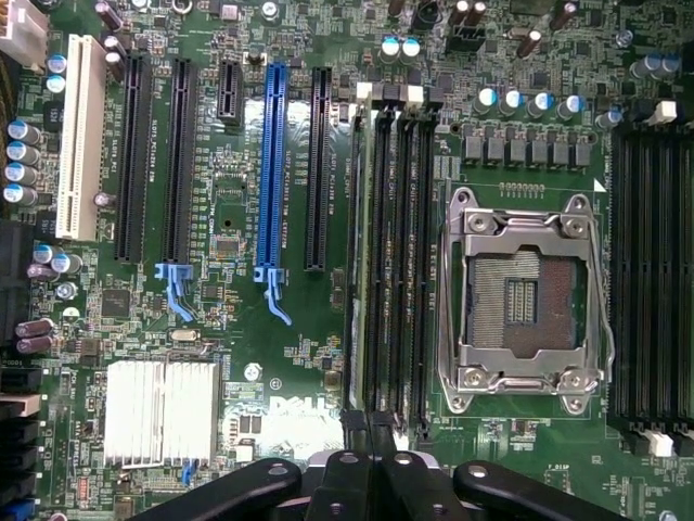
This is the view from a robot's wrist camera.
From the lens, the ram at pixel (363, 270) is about 19.3cm away.
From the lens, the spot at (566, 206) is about 20.2cm away.
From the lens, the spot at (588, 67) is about 20.6cm away.
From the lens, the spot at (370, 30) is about 20.1cm away.
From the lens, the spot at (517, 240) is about 19.2cm away.
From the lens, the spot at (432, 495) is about 8.3cm away.
